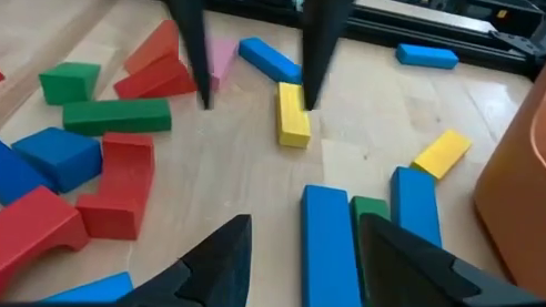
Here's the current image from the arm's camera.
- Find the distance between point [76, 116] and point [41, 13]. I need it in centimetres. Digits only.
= 19.4
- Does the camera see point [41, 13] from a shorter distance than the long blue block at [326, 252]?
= No
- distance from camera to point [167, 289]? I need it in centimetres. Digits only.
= 6.2
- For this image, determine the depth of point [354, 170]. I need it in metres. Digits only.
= 0.289
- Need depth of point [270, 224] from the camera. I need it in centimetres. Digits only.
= 23.4
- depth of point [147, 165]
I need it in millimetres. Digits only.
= 228
